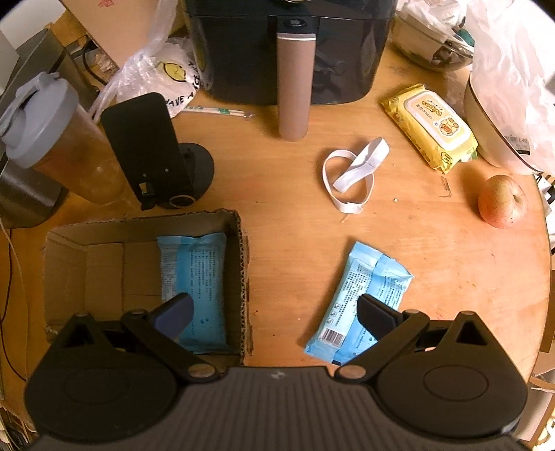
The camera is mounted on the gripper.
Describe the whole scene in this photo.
A cluttered wooden surface is seen from above, with an open cardboard box on the left and various household items along the top and sides. Two blue plastic-wrapped packets are in view, one inside the box and one lying on the wood. A black gripper reaches in from the bottom edge.
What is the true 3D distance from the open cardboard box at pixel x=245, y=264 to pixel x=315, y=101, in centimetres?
approximately 23.2 cm
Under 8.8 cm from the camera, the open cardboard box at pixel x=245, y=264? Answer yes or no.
no
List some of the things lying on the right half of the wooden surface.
A yellow packet, a round reddish-orange fruit, a white strap-like loop and a blue-edged packet
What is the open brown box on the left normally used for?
Holding or shipping items
